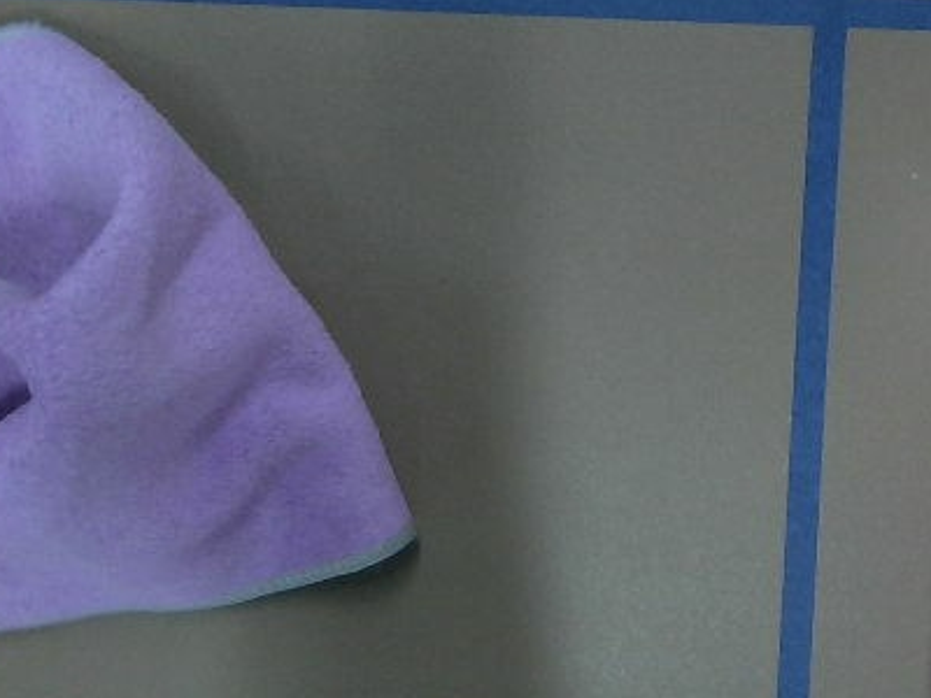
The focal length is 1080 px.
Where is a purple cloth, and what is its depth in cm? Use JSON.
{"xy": [175, 452], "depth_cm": 29.3}
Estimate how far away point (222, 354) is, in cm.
28.9
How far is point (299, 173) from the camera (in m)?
0.332
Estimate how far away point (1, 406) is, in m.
0.308
